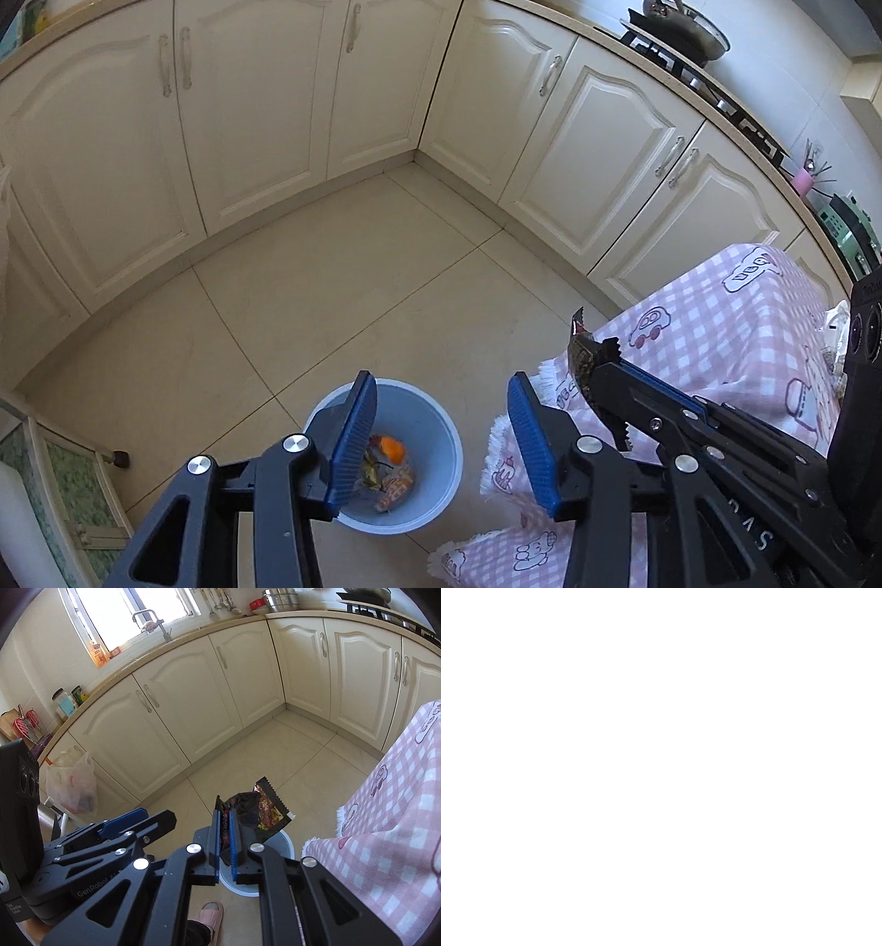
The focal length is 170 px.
How far away from the viewer does the pink slipper at column 211, row 916 sit?
Around 50.9 cm

How far away from the viewer does point column 100, row 714 sit?
Around 62.5 cm

How far away from the viewer does the dark snack wrapper at column 265, row 808 sit?
Around 14.0 cm

How far away from the viewer does point column 251, row 697 sit?
Around 102.0 cm

